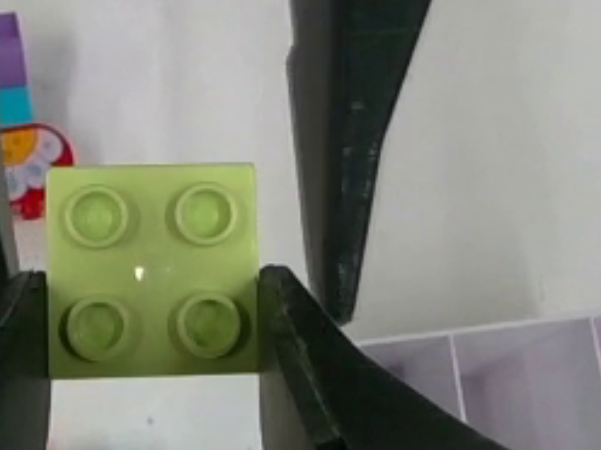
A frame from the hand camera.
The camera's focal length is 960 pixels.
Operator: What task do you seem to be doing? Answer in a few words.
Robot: Picking up and sorting toy bricks
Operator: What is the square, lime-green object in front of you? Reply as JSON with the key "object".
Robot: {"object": "toy brick"}
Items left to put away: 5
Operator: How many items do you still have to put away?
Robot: I still have 5 items to put away.
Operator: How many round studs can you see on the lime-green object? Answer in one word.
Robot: Four
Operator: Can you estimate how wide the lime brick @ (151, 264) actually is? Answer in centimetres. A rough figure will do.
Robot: Best guess: 3 cm.
